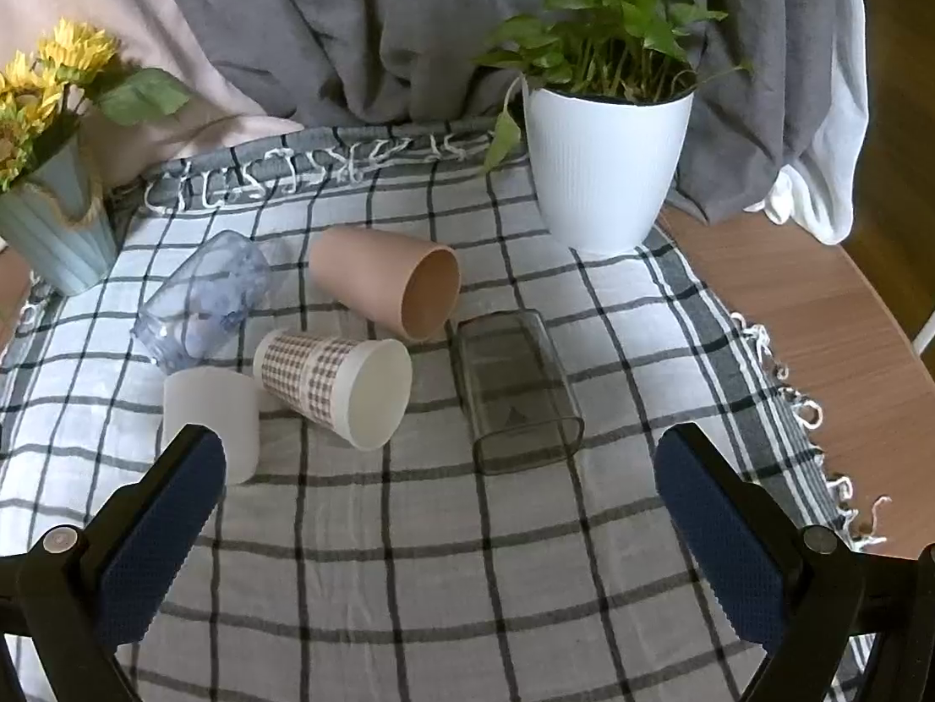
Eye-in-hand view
To get to the spot where the smoky grey cup at [516, 392] is, the checked cloth at [398, 611] should go, by the camera's axes, 7.7cm right, 11.0cm up and 10.1cm forward.
To sit at the horizontal centre of the frame, the green plant should move left.
To place the checked paper cup at [335, 381] at the green plant, the robot would have to move it horizontally to the right in the image.
The side of the image the tan cup at [385, 282] must move toward to reach the green plant is the right.
Vertical direction in the photo, the green plant to the smoky grey cup at [516, 392]: down.
the on-screen vertical direction for getting the tan cup at [385, 282] to the smoky grey cup at [516, 392] is down
